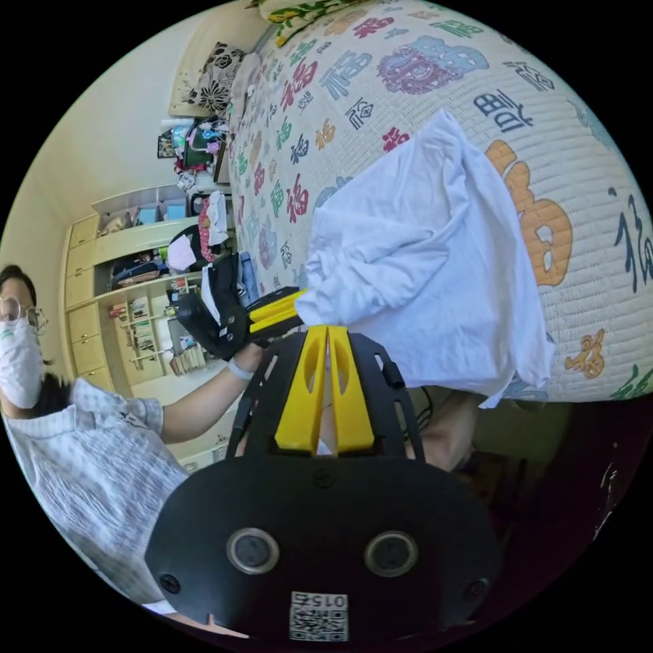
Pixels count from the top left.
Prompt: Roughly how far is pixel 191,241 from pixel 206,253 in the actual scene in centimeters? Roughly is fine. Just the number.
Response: 33

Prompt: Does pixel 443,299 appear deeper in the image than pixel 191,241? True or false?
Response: false

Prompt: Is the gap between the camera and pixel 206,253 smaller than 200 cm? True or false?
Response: true

